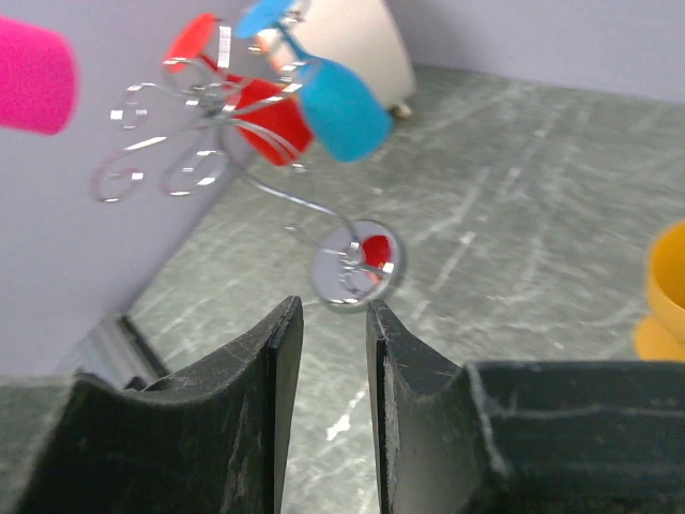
side offset the rack at (353, 266): 7 millimetres to the right.
gripper advance to level with the rack at (353, 266): 283 millimetres.
